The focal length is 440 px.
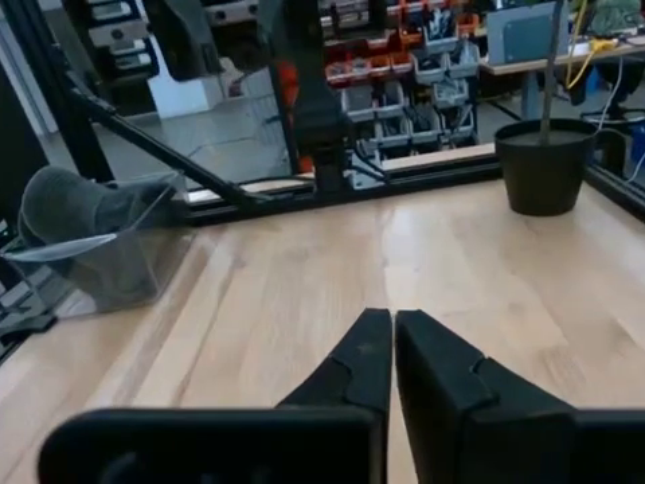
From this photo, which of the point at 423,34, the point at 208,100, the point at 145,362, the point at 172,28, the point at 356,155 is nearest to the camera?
the point at 172,28

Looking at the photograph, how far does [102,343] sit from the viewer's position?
1.577ft

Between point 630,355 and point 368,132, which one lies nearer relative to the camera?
point 630,355

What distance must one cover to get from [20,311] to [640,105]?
12.779ft

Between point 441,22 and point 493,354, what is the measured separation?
2.165 m

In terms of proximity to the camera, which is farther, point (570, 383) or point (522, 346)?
point (522, 346)

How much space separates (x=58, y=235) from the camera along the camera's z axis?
0.538m

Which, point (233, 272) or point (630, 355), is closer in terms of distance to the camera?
point (630, 355)

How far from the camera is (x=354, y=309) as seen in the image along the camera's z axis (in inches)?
17.38

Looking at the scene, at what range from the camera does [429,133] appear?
2276mm

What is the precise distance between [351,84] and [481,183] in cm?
183.2

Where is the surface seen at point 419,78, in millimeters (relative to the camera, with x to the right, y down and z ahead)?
(495, -826, 2187)

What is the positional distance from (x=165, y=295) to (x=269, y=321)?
0.170 meters

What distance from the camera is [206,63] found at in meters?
0.218

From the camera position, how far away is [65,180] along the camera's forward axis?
57.0cm

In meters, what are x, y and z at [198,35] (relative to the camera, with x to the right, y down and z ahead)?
(-0.058, -0.097, 0.209)

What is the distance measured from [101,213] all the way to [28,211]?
7.5 cm

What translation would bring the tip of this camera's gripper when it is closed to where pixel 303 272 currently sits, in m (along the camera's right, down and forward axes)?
(-0.040, 0.017, 0.422)

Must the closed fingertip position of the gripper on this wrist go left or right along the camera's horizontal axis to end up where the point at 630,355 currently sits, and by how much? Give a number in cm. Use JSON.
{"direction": "right", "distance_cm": 21.7}

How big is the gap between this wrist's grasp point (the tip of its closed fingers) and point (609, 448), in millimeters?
74

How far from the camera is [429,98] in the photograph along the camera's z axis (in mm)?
2312

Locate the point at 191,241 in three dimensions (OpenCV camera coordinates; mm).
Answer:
(-198, -1, 678)

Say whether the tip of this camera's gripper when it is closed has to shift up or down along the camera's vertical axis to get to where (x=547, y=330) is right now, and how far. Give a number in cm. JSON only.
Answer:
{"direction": "down", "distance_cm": 5.5}

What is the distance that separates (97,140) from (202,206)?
181 mm

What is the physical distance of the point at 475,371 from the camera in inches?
2.69

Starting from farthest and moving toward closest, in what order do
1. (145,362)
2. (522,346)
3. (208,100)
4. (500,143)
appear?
(208,100)
(500,143)
(145,362)
(522,346)

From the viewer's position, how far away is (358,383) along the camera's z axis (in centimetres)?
6.6
